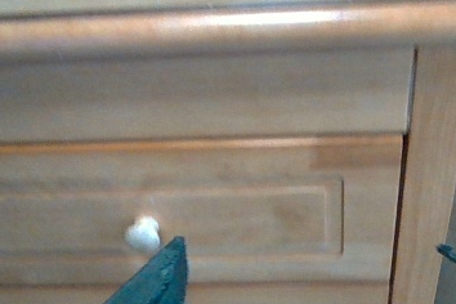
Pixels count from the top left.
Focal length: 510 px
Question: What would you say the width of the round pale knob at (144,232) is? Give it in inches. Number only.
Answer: 1.0

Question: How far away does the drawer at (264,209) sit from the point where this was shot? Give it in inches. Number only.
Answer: 14.6

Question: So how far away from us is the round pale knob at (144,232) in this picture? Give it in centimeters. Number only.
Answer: 37.0

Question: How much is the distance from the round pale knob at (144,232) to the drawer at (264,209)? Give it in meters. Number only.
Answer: 0.088

